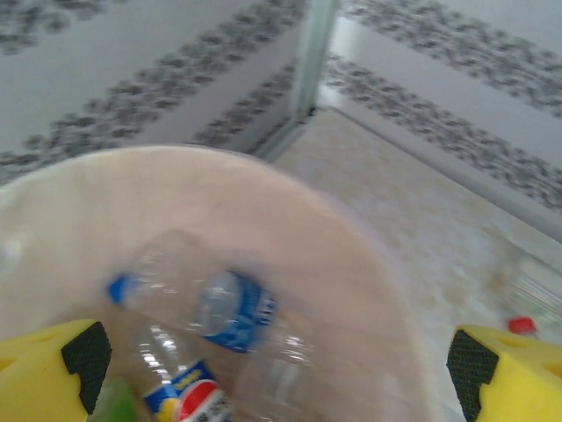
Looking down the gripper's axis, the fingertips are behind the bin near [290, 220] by 13 centimetres.
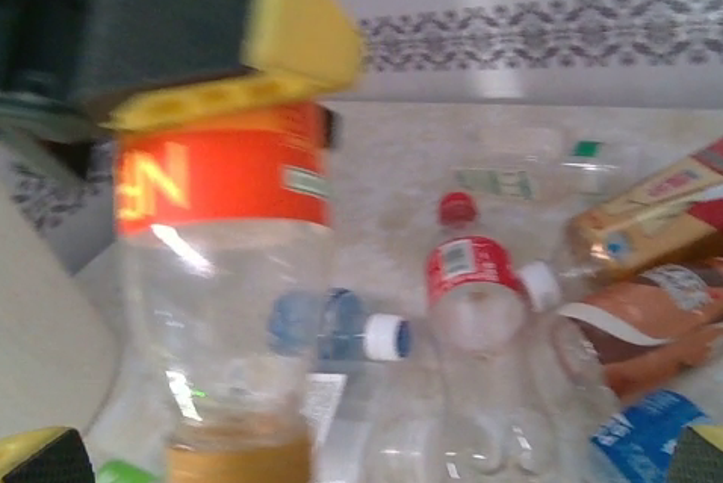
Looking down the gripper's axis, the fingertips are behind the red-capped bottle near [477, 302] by 24 centimetres.
